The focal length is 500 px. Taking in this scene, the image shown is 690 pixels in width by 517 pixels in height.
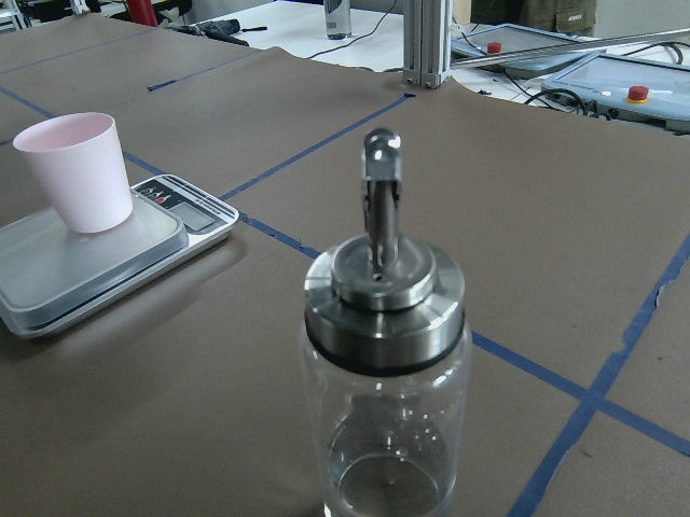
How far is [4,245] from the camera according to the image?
0.43m

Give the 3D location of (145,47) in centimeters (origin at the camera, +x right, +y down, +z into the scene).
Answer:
(-43.5, -45.2, 107.6)

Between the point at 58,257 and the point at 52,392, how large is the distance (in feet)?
0.38

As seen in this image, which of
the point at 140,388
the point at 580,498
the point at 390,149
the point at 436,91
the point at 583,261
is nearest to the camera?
the point at 390,149

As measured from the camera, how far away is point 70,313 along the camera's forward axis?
14.84 inches

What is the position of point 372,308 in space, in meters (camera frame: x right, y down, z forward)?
(0.008, 0.015, 0.144)

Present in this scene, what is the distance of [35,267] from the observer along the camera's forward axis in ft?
1.31

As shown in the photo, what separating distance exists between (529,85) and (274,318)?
0.81 meters

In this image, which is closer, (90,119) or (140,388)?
(140,388)

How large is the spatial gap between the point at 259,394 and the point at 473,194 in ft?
0.97

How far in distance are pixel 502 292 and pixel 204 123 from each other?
0.51 meters

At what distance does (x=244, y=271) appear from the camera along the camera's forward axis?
43.3cm

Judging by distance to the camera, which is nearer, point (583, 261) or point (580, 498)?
point (580, 498)

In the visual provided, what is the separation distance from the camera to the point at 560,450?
0.28 m

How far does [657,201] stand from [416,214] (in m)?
0.22

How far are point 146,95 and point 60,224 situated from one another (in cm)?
45.7

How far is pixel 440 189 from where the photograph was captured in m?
0.52

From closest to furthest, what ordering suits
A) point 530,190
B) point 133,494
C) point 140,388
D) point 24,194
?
point 133,494
point 140,388
point 530,190
point 24,194

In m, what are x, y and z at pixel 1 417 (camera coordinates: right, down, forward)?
(-0.230, 0.107, 0.331)

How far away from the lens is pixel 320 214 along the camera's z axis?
495 millimetres

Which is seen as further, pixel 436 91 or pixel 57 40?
pixel 57 40

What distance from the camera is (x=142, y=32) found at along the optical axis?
1188mm

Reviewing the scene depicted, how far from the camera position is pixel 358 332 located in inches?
5.64
